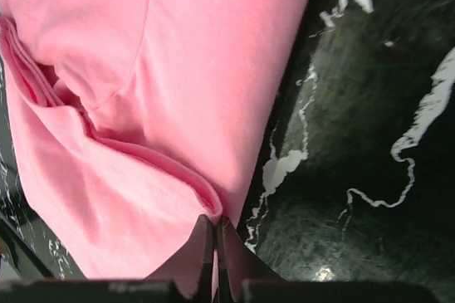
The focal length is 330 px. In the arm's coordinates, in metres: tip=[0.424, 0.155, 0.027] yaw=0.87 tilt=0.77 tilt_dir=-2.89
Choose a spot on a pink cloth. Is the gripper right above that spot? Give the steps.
Pink cloth: pixel (143, 80)
Going straight down, the gripper lands at: (239, 204)
Error right in the image ≈ -0.048 m
Error up in the image ≈ 0.058 m
Image right, in the arm's axes = (cos(yaw), sin(yaw)) = (cos(0.87), sin(0.87)) = (0.645, 0.764)
Image up, in the arm's axes = (-sin(yaw), cos(yaw)) = (-0.764, 0.645)
Move = error right * image right + error up * image up = -0.048 * (0.645, 0.764) + 0.058 * (-0.764, 0.645) = (-0.075, 0.001) m
New position = tip + move = (0.424, 0.155) + (-0.075, 0.001) = (0.349, 0.156) m
Distance to move = sqrt((-0.075)^2 + 0.001^2) = 0.075 m
Lined up (within 0.02 m)? 0.075 >= 0.02, so no
